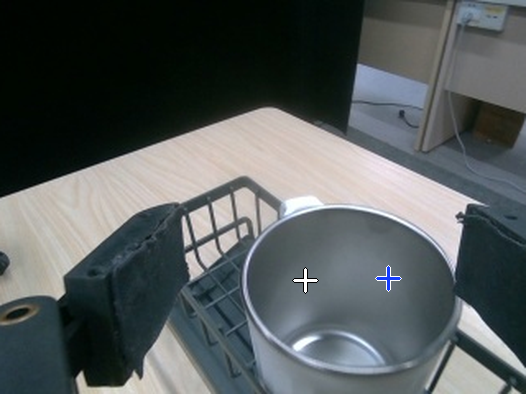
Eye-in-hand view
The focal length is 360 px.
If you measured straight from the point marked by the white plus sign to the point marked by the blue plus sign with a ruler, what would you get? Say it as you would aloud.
Five centimetres
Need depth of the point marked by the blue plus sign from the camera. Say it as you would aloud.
Eighteen centimetres
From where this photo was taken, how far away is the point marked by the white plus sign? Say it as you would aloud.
Twenty centimetres
